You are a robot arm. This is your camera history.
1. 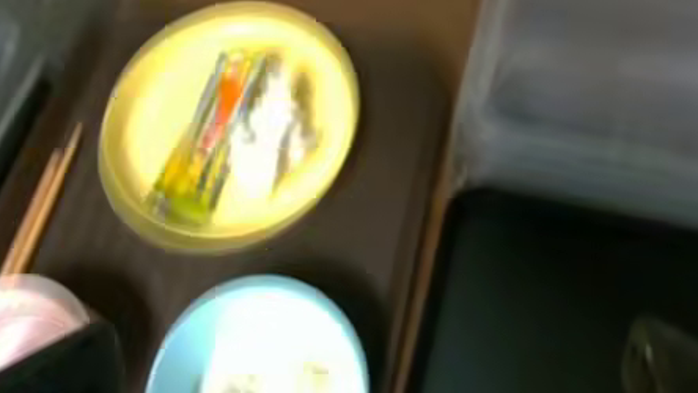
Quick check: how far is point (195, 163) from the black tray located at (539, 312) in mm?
The direct distance between point (195, 163) and the black tray located at (539, 312) works out to 251 mm.
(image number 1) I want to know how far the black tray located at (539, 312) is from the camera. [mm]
The distance between the lens and the black tray located at (539, 312) is 317 mm.
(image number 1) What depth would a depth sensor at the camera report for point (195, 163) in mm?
The camera sees point (195, 163) at a depth of 364 mm.
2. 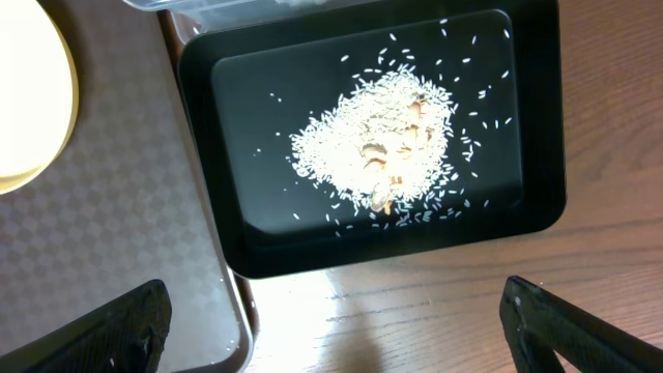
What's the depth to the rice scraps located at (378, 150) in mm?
From the viewpoint of this photo, the rice scraps located at (378, 150) are 281 mm away.
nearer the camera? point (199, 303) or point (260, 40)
Of point (199, 303) and point (260, 40), the shallower in depth is point (260, 40).
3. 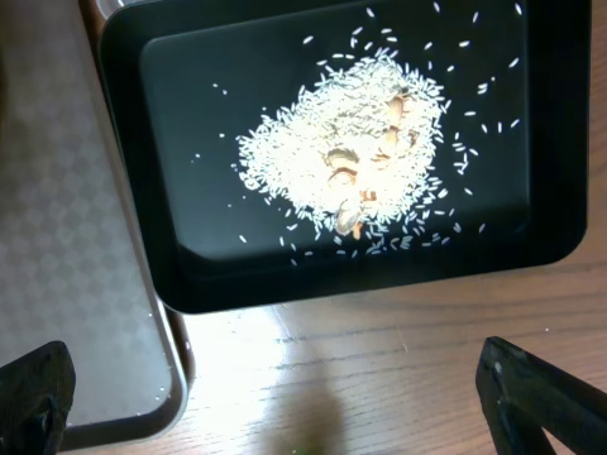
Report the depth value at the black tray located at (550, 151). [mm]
The range from the camera to the black tray located at (550, 151) is 280 mm.
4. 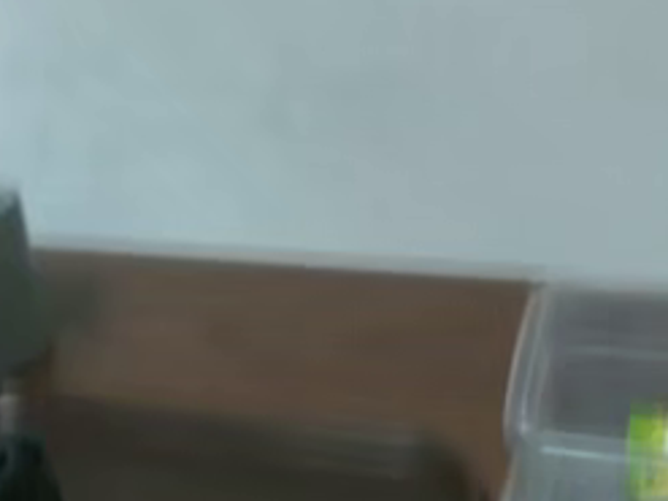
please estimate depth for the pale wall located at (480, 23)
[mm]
The pale wall located at (480, 23) appears at a camera distance of 585 mm.
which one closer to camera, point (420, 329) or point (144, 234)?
Of point (420, 329) and point (144, 234), the lower depth value goes to point (420, 329).
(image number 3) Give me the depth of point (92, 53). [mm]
Relative to the camera, point (92, 53) sits at a depth of 255 mm.
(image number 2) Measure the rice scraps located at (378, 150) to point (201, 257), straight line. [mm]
The vector from the rice scraps located at (378, 150) to point (201, 257) has a length of 185 mm.
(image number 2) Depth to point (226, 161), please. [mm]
The camera's distance to point (226, 161) comes out to 288 mm.
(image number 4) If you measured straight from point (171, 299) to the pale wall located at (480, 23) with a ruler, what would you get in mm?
The straight-line distance between point (171, 299) and the pale wall located at (480, 23) is 292 mm.
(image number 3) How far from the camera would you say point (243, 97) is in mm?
The distance from the camera to point (243, 97) is 269 mm.
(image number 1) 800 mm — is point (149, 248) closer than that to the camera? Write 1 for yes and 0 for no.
1
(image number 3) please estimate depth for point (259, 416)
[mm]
Relative to the camera, point (259, 416) sits at a depth of 332 mm.
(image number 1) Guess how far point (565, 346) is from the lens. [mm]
The z-distance from the camera to point (565, 346) is 309 mm.
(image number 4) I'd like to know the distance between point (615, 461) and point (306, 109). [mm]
The segment joining point (615, 461) and point (306, 109) has a length of 341 mm.
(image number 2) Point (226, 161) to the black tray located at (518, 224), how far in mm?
The distance from point (226, 161) to the black tray located at (518, 224) is 256 mm.
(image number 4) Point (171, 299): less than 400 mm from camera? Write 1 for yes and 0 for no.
0
